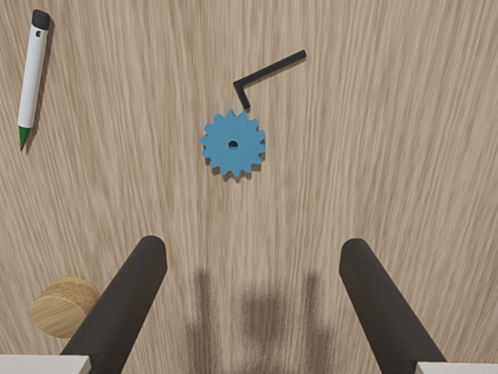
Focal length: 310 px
Need depth of the gear at [228, 151] from the camera. Give it in inches. No need to be exact. Leave out the unit.
Answer: 8
How far does the cylinder at [64, 306] lie from the point of view of this shot, in inches? No need to be exact. Leave out the unit.
Answer: 9
How far from the camera would you say the hex key at [264, 73] is, in inches? No need to be exact. Leave out the unit.
Answer: 7
the spot at [176, 343] or the pen at [33, 73] nearer to camera
Answer: pen at [33, 73]
Estimate depth: the spot at [204, 84]. Give it in inches. No need to be exact. Leave out the unit.
Answer: 7
Estimate the distance between the camera and the spot at [496, 225]. Give it in inches. No need to be exact. Leave out the unit.
Answer: 9
i need the depth for the spot at [468, 35]
Give it in inches. No need to be exact. Leave out the unit.
Answer: 7
Which of the spot at [159, 362] and the spot at [79, 40] is at the greater distance from the camera?
Answer: spot at [159, 362]
